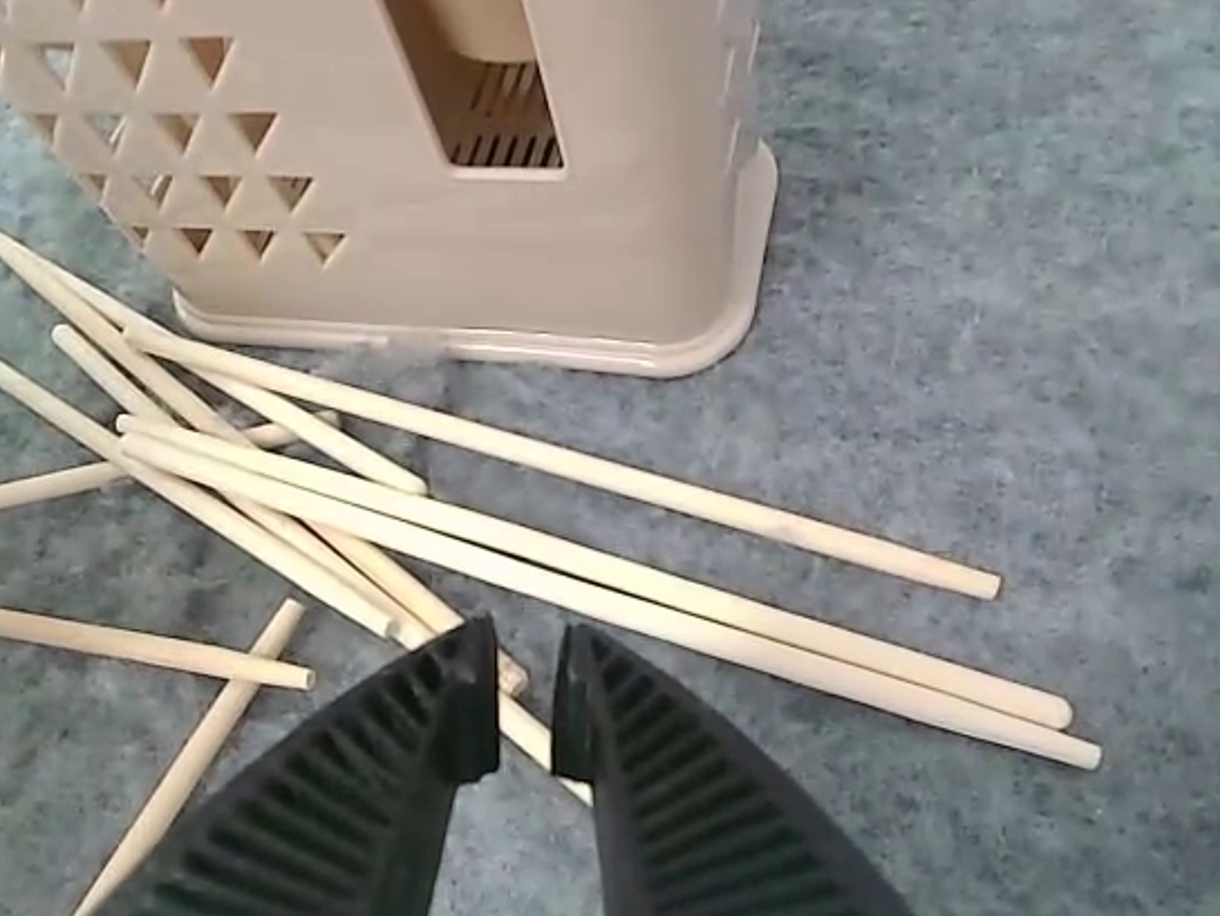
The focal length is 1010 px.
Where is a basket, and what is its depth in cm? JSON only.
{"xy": [571, 242], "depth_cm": 18.9}
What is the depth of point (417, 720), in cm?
11.1
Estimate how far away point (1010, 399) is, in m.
0.20
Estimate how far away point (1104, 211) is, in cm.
21.3
